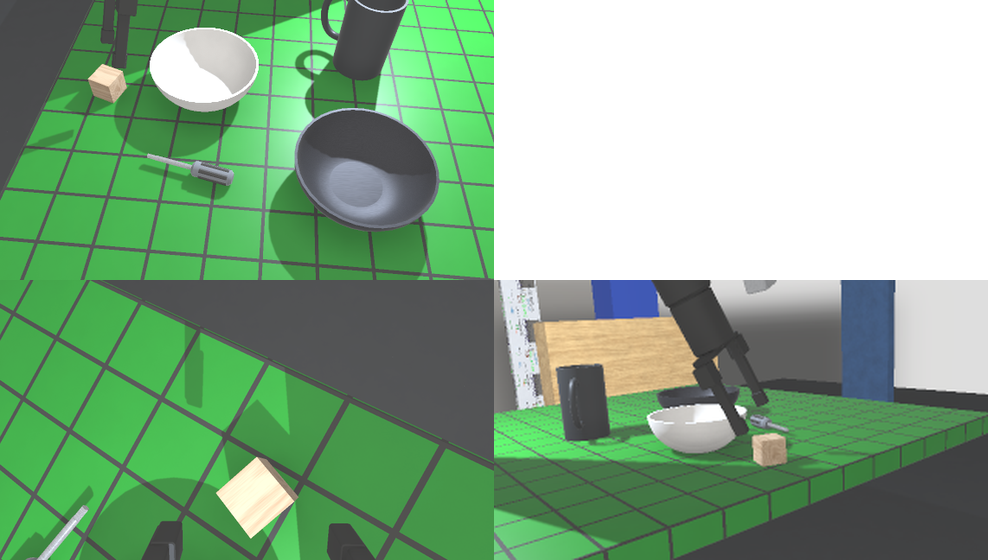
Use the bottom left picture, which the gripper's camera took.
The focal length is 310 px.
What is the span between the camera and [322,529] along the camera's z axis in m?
0.183

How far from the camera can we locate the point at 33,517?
0.232 metres

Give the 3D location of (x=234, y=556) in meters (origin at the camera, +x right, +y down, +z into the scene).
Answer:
(-0.009, 0.085, 0.192)

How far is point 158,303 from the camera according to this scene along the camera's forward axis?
103.4 cm

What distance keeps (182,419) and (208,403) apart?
2.2cm

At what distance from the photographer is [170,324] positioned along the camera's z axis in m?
0.231

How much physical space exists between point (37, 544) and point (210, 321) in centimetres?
85.0

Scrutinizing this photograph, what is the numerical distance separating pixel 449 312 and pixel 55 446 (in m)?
0.931

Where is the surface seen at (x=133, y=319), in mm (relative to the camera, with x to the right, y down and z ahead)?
(-88, -77, 240)

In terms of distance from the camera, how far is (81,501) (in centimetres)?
22.4

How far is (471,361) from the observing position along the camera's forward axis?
78.6 centimetres

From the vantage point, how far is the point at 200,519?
201 millimetres

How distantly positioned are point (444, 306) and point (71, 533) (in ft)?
3.123

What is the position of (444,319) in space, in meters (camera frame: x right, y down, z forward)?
(0.504, -0.258, 0.818)

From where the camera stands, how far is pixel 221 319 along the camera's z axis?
969mm

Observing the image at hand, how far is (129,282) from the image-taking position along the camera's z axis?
1076 millimetres
